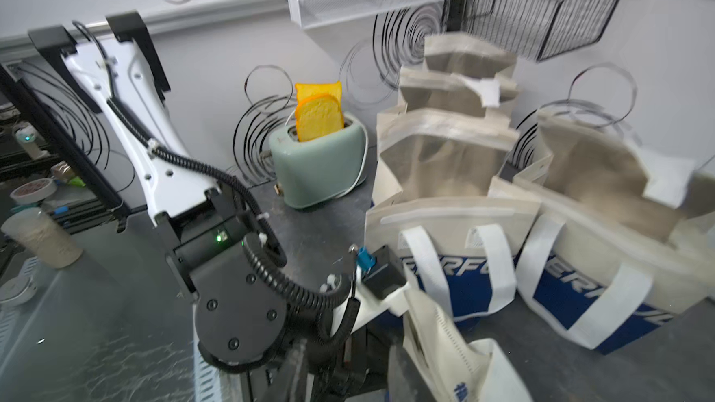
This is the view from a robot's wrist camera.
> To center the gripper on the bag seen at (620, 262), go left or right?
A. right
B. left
A.
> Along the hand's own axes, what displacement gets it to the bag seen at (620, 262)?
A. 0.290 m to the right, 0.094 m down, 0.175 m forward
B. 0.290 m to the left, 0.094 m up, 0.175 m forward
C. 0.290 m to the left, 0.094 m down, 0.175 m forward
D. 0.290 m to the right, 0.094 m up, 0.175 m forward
A.
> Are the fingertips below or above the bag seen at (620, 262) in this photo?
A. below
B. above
A.
